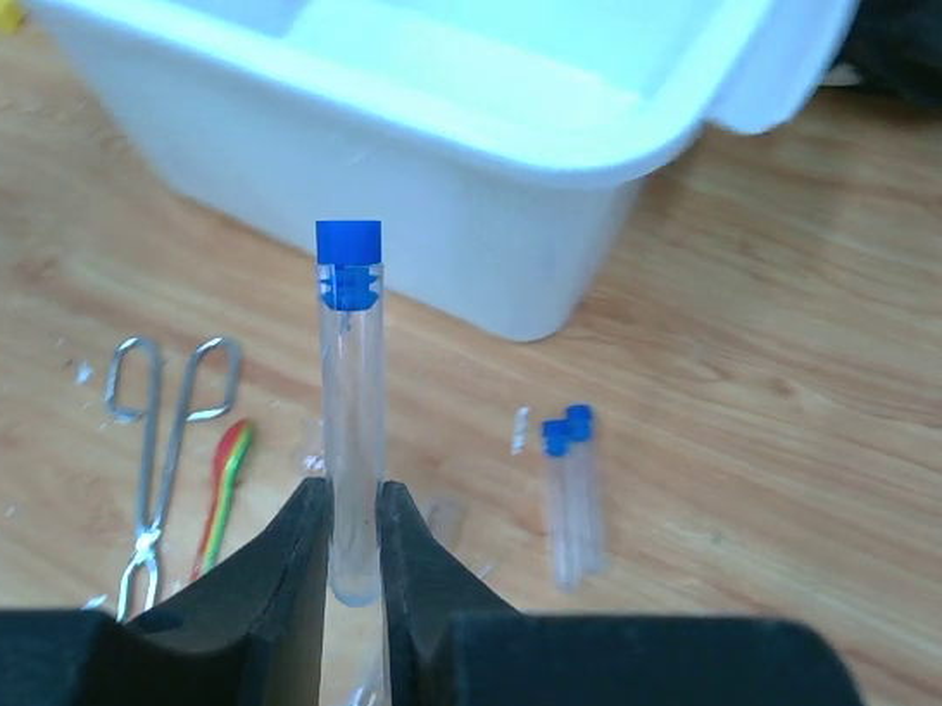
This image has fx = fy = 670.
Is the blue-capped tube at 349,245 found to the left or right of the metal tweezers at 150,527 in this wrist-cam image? right
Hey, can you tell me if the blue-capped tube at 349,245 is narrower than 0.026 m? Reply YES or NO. YES
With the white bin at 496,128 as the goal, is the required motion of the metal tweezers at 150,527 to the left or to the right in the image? right
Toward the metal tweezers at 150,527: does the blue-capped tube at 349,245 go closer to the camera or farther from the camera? farther
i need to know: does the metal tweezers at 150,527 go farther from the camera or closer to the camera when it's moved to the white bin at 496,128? closer
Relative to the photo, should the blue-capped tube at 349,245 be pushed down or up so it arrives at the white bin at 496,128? up
